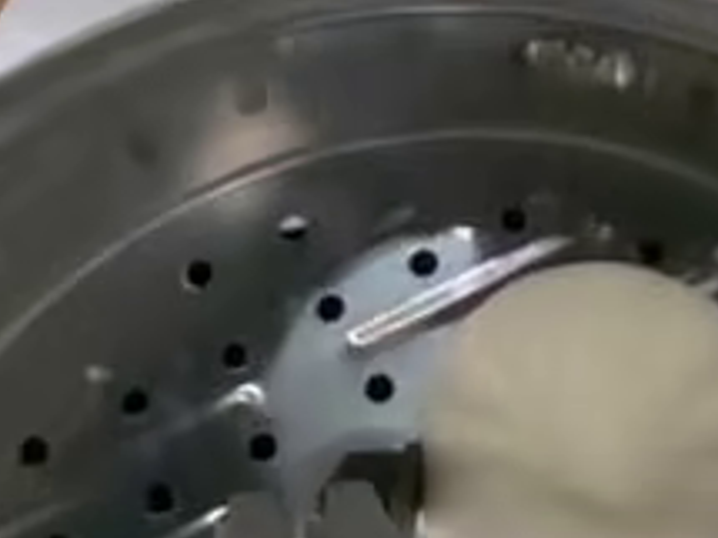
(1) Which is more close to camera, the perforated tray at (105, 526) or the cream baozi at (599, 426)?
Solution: The cream baozi.
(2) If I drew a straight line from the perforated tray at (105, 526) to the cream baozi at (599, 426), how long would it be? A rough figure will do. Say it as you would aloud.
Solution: Twelve centimetres.
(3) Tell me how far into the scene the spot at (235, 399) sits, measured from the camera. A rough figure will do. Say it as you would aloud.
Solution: Twenty-seven centimetres.
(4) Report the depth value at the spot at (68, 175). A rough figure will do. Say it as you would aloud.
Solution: Twenty-four centimetres.
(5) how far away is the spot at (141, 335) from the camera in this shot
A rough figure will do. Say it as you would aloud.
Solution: Twenty-seven centimetres.
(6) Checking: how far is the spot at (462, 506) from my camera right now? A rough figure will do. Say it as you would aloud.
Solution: Twenty-three centimetres.
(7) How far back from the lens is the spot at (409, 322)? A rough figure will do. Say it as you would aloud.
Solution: Twenty-seven centimetres.
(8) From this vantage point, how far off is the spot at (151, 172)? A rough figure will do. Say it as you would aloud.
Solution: Twenty-six centimetres.
